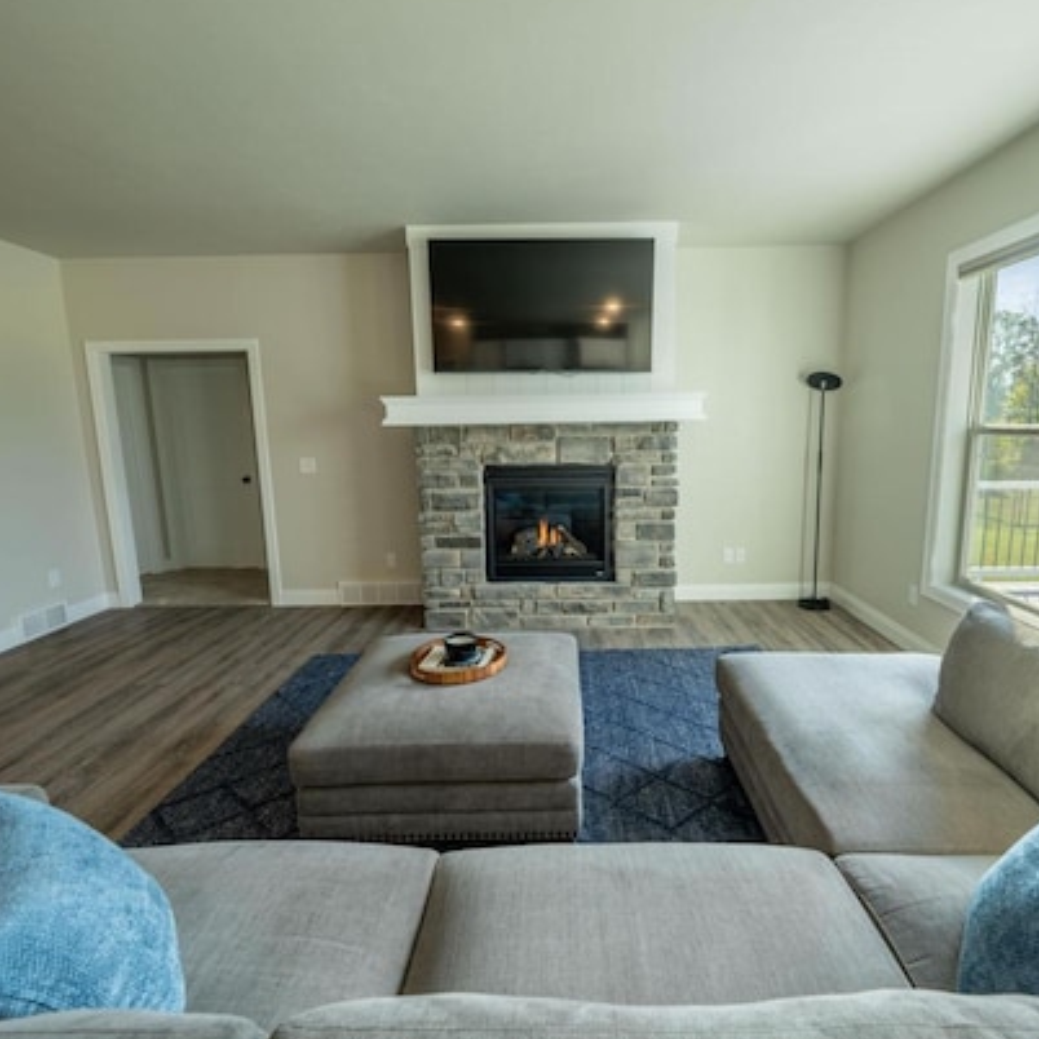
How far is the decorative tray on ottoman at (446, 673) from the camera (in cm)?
211.1
